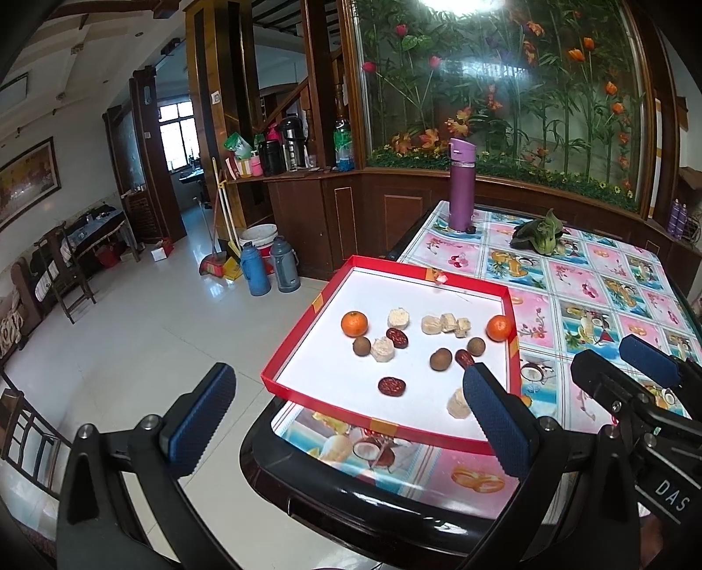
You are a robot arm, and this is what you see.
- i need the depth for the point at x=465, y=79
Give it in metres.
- 0.95m from the camera.
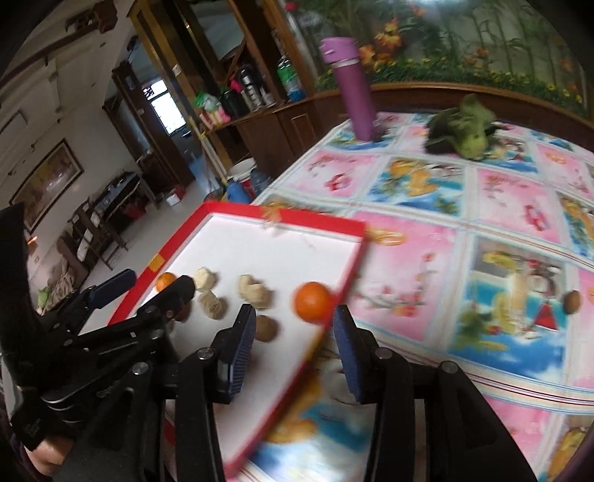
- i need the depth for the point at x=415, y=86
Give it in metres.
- 0.75m from the camera.
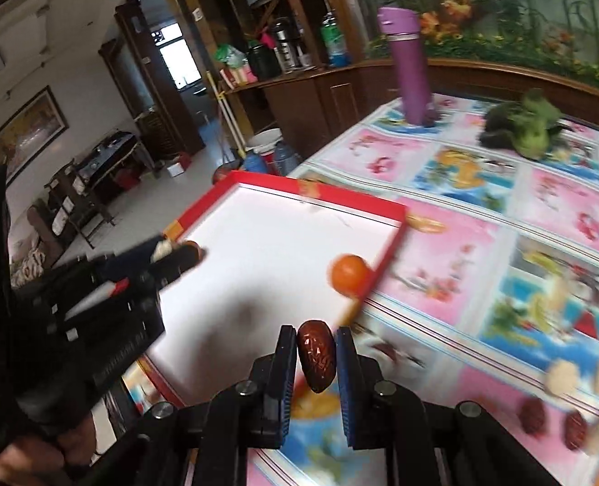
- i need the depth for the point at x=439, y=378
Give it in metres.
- 0.15m from the camera.
